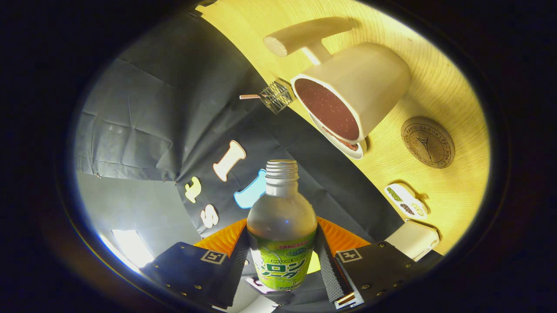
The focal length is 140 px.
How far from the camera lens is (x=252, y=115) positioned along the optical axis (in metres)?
0.85

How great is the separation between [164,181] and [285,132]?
1449mm

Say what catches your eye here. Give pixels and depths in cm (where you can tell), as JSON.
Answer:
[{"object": "table", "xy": [452, 87]}, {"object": "wire whisk", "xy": [276, 95]}, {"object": "cup", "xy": [353, 93], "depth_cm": 7.2}, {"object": "soda bottle", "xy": [281, 230], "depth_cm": 9.5}, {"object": "coaster", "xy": [427, 142]}]

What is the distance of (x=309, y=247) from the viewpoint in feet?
0.34

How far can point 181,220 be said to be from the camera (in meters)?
1.11

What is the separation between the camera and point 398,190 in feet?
0.82

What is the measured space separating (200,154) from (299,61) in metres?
1.06

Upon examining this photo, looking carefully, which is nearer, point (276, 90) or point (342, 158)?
point (276, 90)

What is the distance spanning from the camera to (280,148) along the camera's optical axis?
72.9cm

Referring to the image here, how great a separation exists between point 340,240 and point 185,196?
4.816 feet

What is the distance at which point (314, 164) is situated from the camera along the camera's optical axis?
2.106ft

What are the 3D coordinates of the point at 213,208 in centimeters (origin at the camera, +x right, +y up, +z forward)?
(-50.6, -39.2, 90.3)

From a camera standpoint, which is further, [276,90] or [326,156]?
[326,156]

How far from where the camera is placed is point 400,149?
0.19 m

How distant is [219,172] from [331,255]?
961 mm

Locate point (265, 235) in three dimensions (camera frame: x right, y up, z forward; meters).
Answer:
(-0.013, -0.065, 0.096)

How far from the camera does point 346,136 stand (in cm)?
12.0

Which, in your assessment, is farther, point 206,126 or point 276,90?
point 206,126
